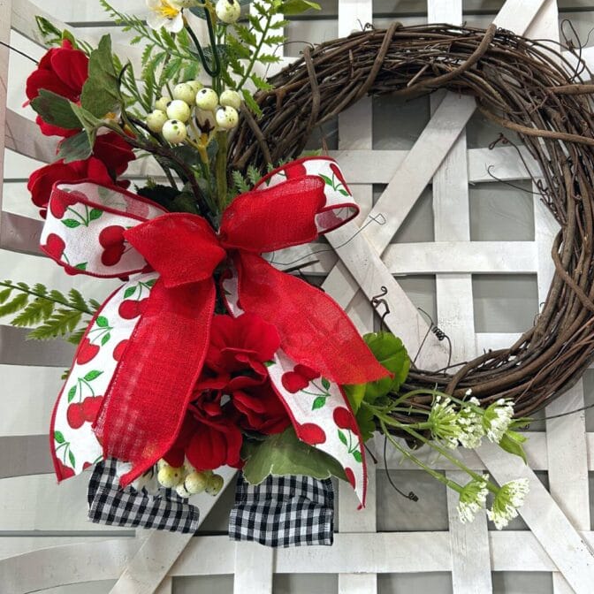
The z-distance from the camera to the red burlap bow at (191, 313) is 802 mm.
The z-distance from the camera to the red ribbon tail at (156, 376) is 771 mm.
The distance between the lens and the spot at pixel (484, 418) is 844 mm.
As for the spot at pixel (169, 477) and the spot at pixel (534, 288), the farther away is the spot at pixel (534, 288).
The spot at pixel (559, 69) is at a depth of 961 mm.
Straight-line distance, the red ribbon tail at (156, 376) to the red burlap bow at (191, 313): 60 mm.
